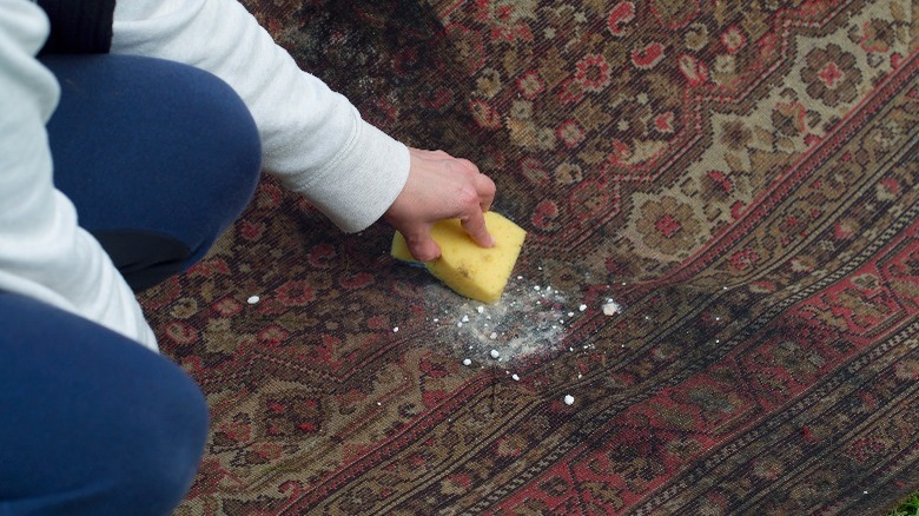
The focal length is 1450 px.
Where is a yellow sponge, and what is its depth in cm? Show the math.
Pixel: (471, 257)
Endpoints: (392, 253), (516, 258)
Size in the image = sqrt((516 - 392)^2 + (258 - 253)^2) = 124 px
Actual size: about 10.5 cm
Distance = focal length * actual size / size in the image = 1450 * 10.5 / 124 = 122.8 cm
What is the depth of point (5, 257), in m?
0.833
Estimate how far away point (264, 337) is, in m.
1.233
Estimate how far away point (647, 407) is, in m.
1.198
